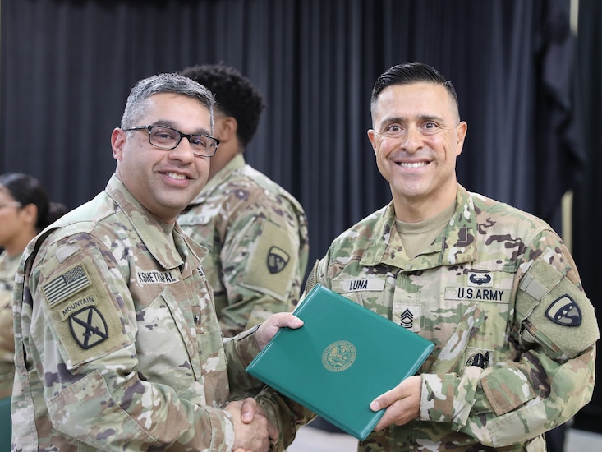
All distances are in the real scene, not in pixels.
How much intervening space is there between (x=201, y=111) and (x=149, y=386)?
2.10 ft

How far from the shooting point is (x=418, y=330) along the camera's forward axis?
1649 millimetres

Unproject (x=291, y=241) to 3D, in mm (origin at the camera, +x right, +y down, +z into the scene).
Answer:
(-31, 51, 2340)

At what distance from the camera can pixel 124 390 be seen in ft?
4.42

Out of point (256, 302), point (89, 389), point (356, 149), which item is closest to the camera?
point (89, 389)

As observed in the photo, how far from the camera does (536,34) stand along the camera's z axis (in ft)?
12.6

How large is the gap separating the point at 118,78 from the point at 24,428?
15.2ft

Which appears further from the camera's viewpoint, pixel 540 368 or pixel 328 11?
pixel 328 11

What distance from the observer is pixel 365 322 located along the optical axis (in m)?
1.58

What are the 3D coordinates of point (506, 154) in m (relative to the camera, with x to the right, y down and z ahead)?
(1.19, -0.42, 3.98)

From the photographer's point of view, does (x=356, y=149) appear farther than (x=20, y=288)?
Yes

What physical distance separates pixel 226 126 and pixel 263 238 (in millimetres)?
498

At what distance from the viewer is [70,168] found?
565 centimetres

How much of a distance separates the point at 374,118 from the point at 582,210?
2860 millimetres

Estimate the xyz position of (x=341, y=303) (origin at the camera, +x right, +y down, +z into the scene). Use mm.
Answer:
(94, 181, 1607)

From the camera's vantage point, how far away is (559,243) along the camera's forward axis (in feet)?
5.25

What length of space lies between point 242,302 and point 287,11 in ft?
10.9

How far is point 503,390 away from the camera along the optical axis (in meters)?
1.50

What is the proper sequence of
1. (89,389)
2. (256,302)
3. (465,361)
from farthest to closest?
(256,302), (465,361), (89,389)

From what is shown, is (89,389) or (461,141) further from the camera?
(461,141)

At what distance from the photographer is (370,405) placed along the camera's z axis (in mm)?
1497

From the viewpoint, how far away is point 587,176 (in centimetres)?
419

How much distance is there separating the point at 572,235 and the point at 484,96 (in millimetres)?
1021
